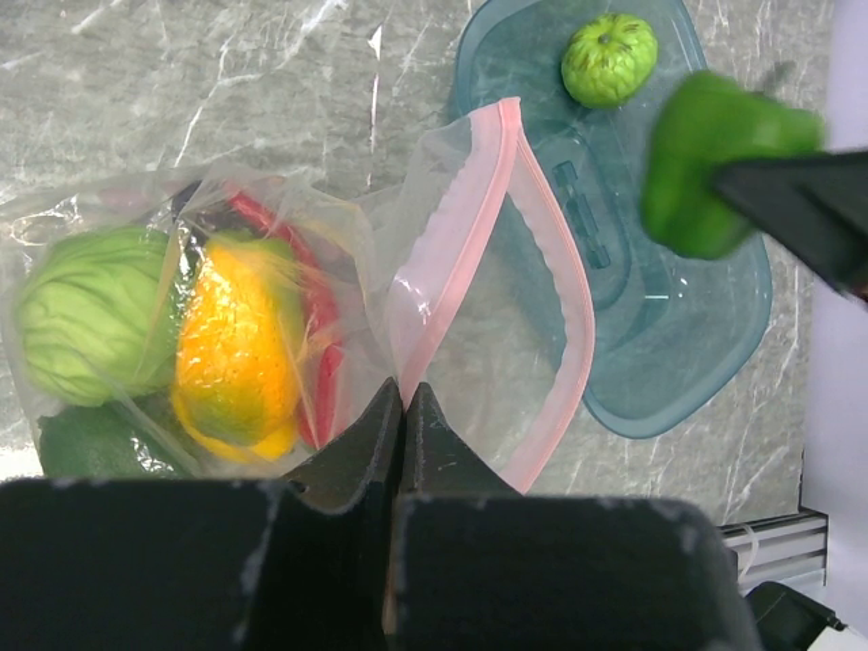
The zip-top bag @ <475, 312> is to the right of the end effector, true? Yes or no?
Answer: yes
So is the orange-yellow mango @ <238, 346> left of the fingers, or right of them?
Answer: The answer is left.
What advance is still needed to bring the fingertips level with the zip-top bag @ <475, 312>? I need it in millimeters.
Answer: The zip-top bag @ <475, 312> is 214 mm ahead.
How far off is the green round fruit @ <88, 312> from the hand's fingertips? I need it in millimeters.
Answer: The gap is 186 mm.
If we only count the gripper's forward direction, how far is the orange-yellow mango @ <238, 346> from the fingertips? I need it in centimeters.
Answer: 7.2 cm or so.
